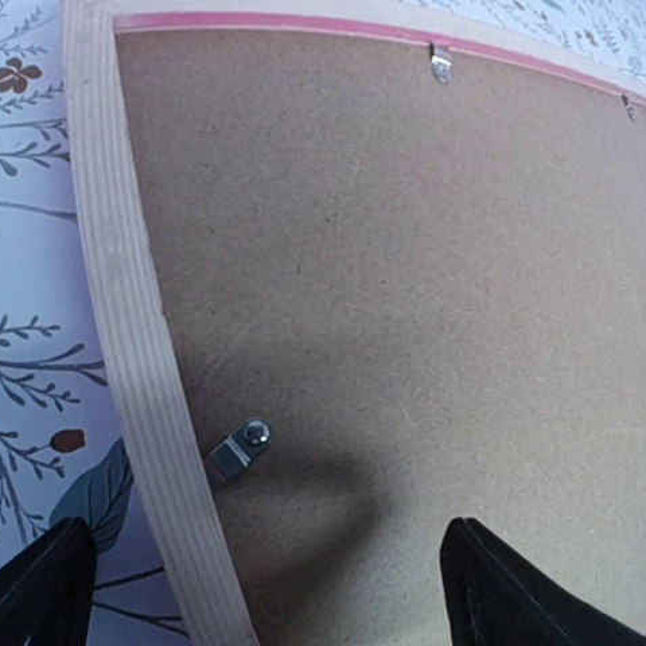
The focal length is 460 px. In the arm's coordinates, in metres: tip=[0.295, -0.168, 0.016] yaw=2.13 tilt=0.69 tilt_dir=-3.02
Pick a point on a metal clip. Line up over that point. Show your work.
Metal clip: pixel (250, 438)
Where the gripper would land: (248, 530)
Offset right in the image ≈ 0.001 m
Offset up in the image ≈ 0.024 m
Image right, in the arm's axes = (cos(yaw), sin(yaw)) = (cos(2.13), sin(2.13)) = (-0.531, 0.848)
Image up, in the arm's axes = (-sin(yaw), cos(yaw)) = (-0.848, -0.531)
Move = offset right · image right + offset up · image up = 0.001 · (-0.531, 0.848) + 0.024 · (-0.848, -0.531) = (-0.021, -0.012) m
Goal = tip + move = (0.295, -0.168) + (-0.021, -0.012) = (0.274, -0.180) m
Length of the move = √((-0.021)² + (-0.012)²) = 0.024 m
Already lined up (within 0.02 m)? 0.024 ≥ 0.02, so no
